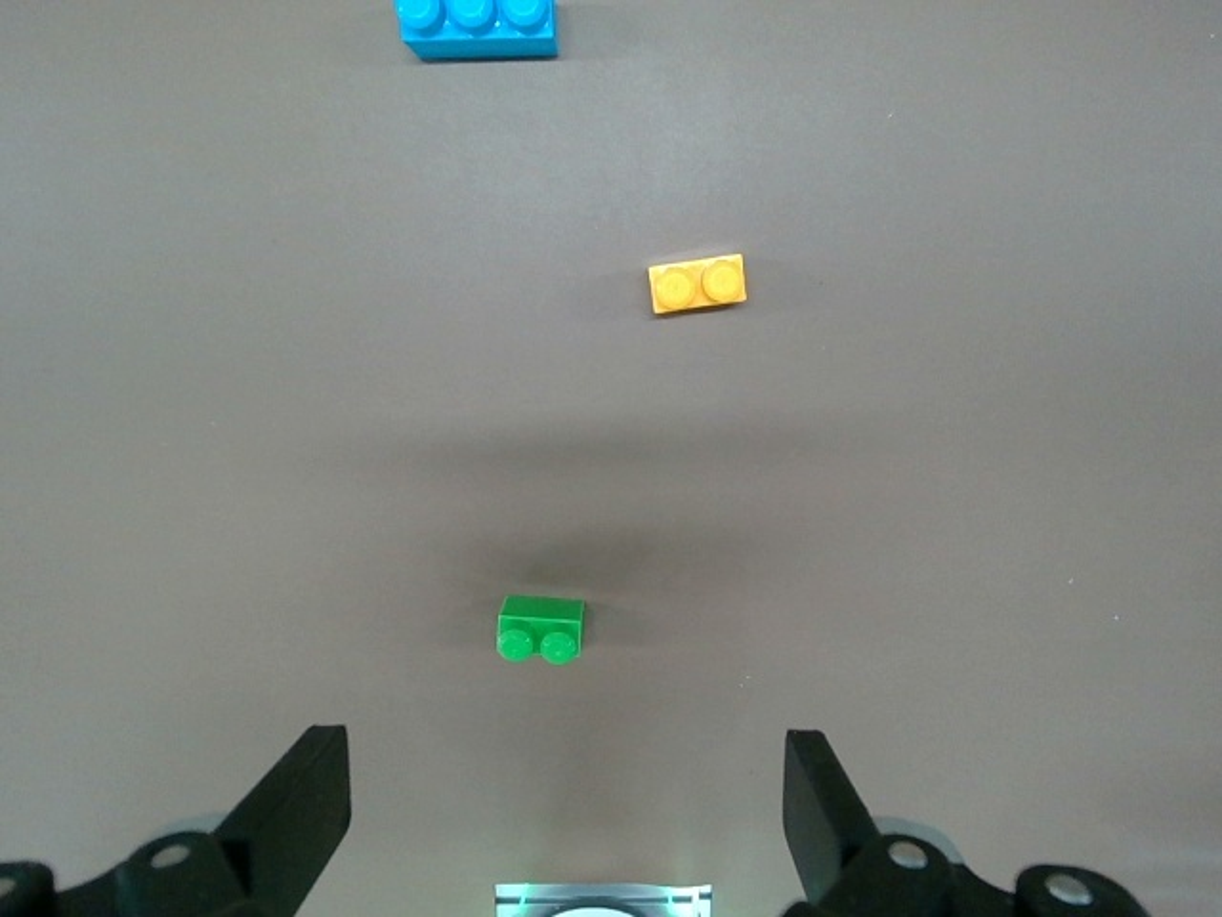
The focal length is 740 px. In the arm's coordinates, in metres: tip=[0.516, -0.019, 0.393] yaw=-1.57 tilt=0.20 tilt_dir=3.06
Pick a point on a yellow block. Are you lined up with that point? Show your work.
Yellow block: pixel (707, 281)
Spot straight below the gripper: (610, 398)
Gap right in the image ≈ 0.066 m
Gap up in the image ≈ 0.085 m
Image right, in the arm's axes = (cos(yaw), sin(yaw)) = (cos(-1.57), sin(-1.57)) = (0.001, -1.000)
Image up, in the arm's axes = (-sin(yaw), cos(yaw)) = (1.000, 0.001)
Move = gap right · image right + gap up · image up = 0.066 · (0.001, -1.000) + 0.085 · (1.000, 0.001) = (0.085, -0.066) m
New position = tip + move = (0.516, -0.019) + (0.085, -0.066) = (0.601, -0.085) m
Distance to move = √(0.085² + (-0.066)²) = 0.108 m
Lined up (within 0.02 m)? 0.108 ≥ 0.02, so no
